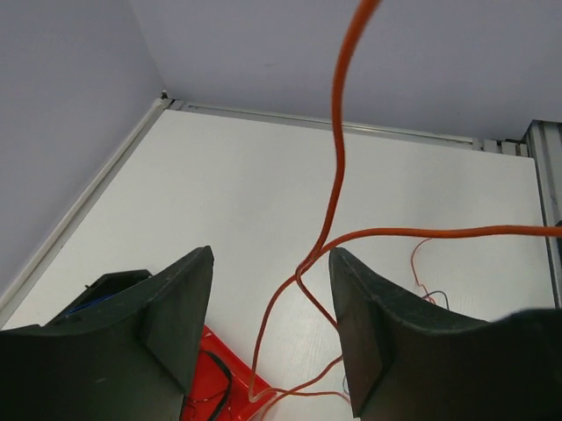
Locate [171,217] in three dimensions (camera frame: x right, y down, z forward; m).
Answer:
(-0.182, 0.003, 0.557)

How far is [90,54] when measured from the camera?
57.3 cm

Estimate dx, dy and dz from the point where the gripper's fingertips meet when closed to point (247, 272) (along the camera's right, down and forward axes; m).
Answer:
(-0.046, 0.065, 0.339)

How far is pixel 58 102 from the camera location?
0.534 metres

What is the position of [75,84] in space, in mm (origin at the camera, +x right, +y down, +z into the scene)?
(-340, -214, 557)

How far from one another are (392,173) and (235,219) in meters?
0.269

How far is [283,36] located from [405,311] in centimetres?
62.0

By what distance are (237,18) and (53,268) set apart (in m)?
0.510

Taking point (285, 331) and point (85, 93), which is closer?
point (285, 331)

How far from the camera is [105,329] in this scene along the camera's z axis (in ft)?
0.208

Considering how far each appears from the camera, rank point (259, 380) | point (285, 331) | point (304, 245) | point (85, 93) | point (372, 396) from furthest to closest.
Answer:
1. point (85, 93)
2. point (304, 245)
3. point (285, 331)
4. point (259, 380)
5. point (372, 396)

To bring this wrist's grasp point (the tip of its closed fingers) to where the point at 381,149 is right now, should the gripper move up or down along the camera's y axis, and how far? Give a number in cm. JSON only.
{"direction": "up", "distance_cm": 13.3}

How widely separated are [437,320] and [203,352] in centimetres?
36.0

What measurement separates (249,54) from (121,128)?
0.951ft

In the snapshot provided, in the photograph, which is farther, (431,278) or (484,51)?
(484,51)

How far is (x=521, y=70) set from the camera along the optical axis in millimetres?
531

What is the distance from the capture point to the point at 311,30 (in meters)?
0.575

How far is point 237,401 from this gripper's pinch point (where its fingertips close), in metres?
0.292

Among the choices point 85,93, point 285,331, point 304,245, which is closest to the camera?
point 285,331

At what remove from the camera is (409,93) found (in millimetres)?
613

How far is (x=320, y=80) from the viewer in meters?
0.646

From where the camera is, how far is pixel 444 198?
0.533m

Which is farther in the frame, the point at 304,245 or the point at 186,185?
the point at 186,185

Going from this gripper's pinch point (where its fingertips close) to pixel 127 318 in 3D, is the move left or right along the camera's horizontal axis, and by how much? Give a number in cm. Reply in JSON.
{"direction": "left", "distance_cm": 2.8}

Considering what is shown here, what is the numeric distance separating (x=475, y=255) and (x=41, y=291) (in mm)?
623

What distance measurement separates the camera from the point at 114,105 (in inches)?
25.43

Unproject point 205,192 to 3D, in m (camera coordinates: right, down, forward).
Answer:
(-0.133, -0.039, 0.582)
